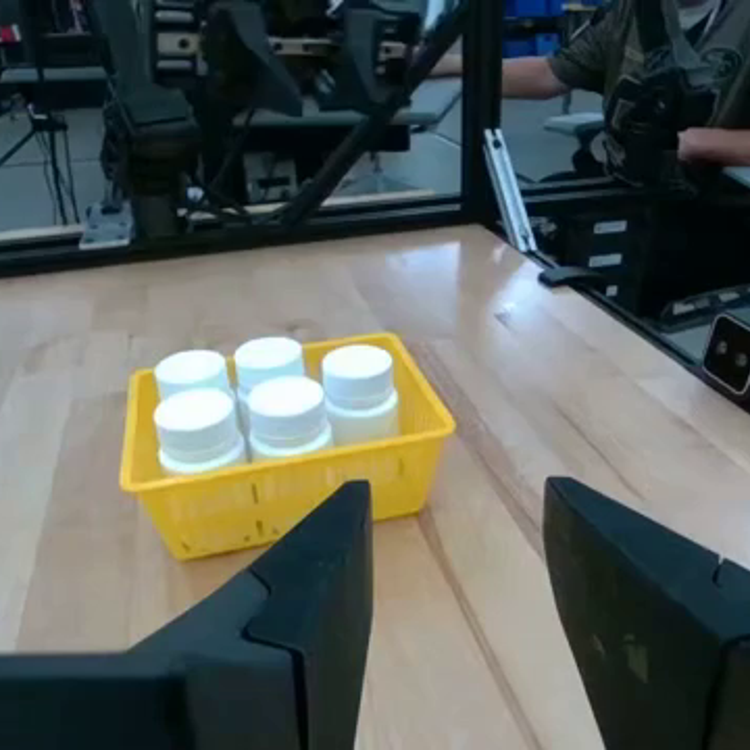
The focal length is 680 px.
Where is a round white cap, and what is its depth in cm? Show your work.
Position in the image: (355, 365)
Opposite edges: (323, 376), (392, 376)
Size in pixels = 392 - 323 = 69 px
Actual size ≈ 3.3 cm
Distance = focal length × actual size / size in pixels = 680 × 3.3 / 69 = 32.5 cm
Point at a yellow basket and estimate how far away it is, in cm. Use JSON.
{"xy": [221, 511], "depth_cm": 29.9}
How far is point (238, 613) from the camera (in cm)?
6.4
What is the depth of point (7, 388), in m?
0.467
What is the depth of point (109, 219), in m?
0.736
